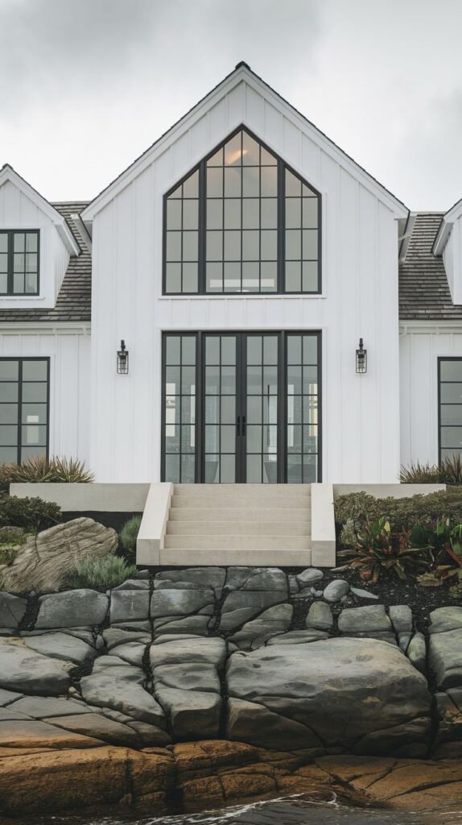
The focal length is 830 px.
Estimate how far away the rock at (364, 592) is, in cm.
1098.4
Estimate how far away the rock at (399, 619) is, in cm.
1022.7
